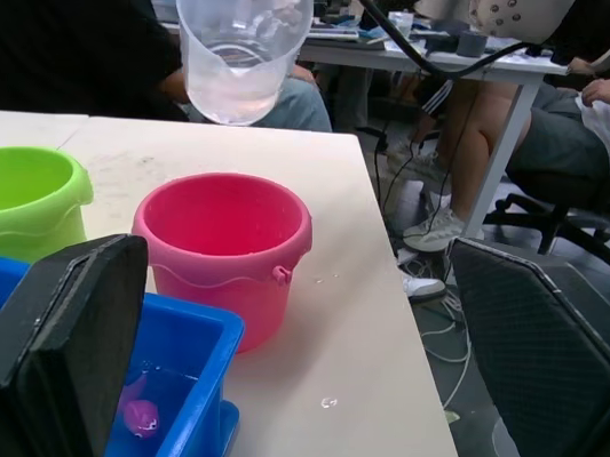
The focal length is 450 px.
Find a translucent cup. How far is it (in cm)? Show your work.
Position in the image: (240, 45)
Edge pixels: (183, 62), (293, 62)
Span in pixels = 293 - 183 = 110 px
True span: about 8.1 cm
Depth = focal length * true span / span in pixels = 450 * 8.1 / 110 = 33.1 cm
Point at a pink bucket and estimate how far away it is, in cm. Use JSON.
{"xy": [227, 234], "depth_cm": 34.2}
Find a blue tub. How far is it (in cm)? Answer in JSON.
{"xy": [187, 343], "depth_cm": 23.3}
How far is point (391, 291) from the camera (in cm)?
36.0
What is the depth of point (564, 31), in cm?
27.7
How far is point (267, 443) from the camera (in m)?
0.247
